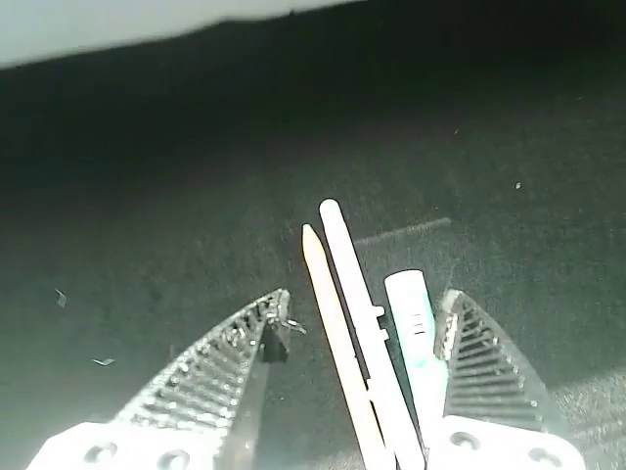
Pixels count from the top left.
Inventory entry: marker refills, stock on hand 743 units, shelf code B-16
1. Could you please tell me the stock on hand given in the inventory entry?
743 units
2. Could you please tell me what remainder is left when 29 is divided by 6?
The remainder is 5, because 6 times 4 is 24 and 29 minus 24 is 5.
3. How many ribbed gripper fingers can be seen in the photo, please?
Two
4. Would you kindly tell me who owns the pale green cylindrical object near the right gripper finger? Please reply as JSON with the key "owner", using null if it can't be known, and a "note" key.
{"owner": null, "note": "The photo does not show who owns it, so I can't tell."}
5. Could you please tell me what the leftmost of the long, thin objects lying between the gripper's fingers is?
An orange pencil-like stick
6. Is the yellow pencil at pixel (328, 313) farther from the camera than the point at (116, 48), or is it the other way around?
the point at (116, 48)
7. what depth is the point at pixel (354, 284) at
224 millimeters
